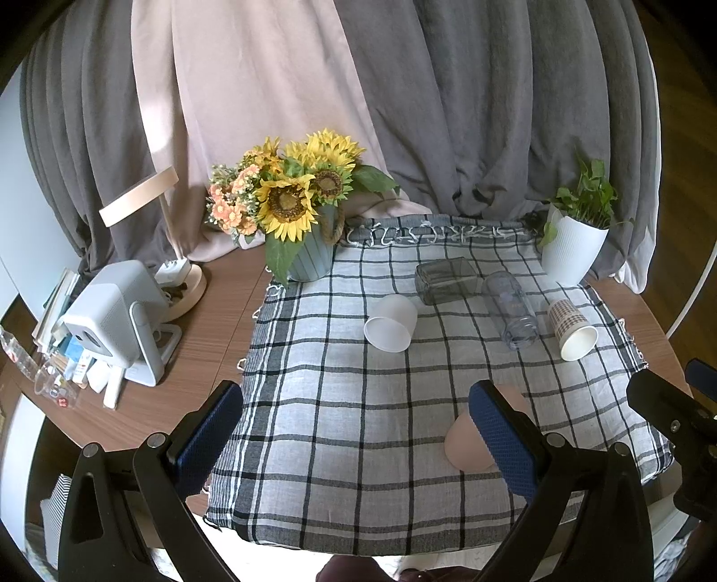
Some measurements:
If a cover slid in from the right edge of the image, would the white cup seen at (389, 328) be hidden before or after the brown-patterned paper cup seen at (576, 336)? Answer: after
Sweeping your eyes across the image from left to right, which do you reach first, the white potted plant seen at (581, 215) or the white cup seen at (389, 328)? Answer: the white cup
